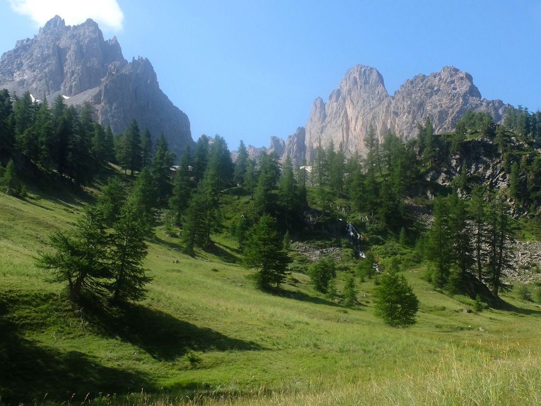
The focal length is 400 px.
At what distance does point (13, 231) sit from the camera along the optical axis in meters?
43.8

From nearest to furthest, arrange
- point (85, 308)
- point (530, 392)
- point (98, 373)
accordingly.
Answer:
point (530, 392)
point (98, 373)
point (85, 308)

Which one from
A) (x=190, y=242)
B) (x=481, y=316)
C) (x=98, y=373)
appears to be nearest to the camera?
(x=98, y=373)

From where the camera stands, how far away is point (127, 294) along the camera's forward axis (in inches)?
1210

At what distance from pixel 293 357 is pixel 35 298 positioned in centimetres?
1698

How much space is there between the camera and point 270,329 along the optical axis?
3294 centimetres

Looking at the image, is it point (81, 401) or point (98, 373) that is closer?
point (81, 401)

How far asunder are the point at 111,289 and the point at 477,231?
73.6 meters

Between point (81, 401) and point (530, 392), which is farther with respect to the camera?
point (81, 401)

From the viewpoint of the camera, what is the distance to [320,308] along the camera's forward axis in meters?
47.0

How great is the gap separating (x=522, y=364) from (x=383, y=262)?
74.5 metres

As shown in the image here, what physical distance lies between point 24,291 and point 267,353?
16.2 m

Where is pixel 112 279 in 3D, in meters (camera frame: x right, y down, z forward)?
(-12.72, 6.12, 31.93)

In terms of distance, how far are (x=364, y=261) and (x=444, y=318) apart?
26330 millimetres

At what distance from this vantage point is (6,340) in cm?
2067

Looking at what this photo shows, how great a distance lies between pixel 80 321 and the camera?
26.0 m

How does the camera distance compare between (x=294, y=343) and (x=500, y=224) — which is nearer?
(x=294, y=343)

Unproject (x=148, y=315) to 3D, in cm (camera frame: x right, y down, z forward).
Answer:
(-941, 859, 3081)

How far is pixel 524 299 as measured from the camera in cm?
7256

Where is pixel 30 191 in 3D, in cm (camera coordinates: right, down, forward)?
(-4484, -221, 7266)

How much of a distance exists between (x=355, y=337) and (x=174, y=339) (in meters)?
13.5

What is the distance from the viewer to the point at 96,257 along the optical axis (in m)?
28.5

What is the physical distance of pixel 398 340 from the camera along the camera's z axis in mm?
30242
